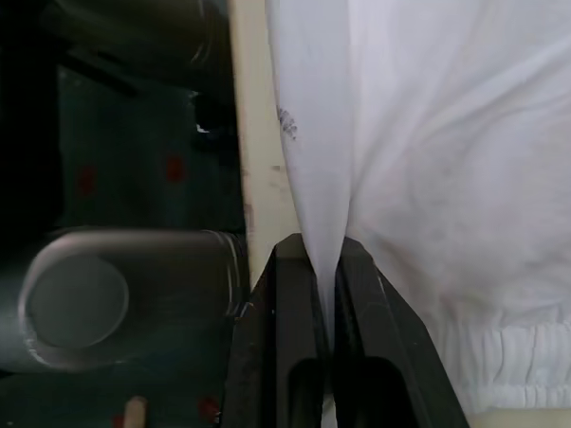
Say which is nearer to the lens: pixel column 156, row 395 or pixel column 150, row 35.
That's pixel column 150, row 35.

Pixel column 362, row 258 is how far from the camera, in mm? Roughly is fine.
The depth is 74 millimeters.

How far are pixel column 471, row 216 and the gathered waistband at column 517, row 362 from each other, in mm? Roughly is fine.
Approximately 39 millimeters.

